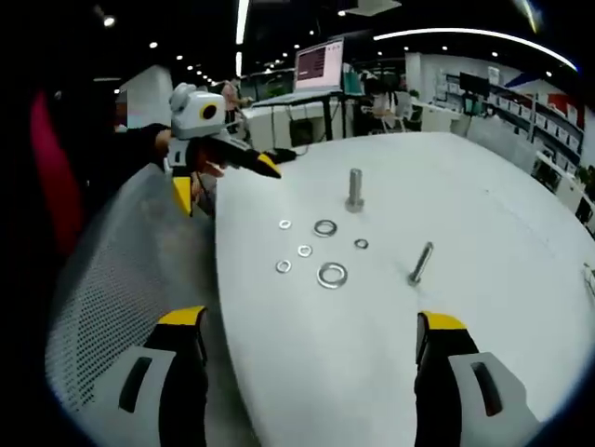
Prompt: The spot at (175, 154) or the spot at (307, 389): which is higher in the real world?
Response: It's the spot at (175, 154).

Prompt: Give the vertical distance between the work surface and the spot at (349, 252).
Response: It's 0 mm up.

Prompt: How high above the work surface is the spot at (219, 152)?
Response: Its height is 123 mm.

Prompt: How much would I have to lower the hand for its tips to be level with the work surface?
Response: The drop is 66 mm.

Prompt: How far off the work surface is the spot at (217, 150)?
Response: Its height is 127 mm.

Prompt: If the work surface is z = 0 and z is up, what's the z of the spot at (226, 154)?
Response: Its height is 118 mm.

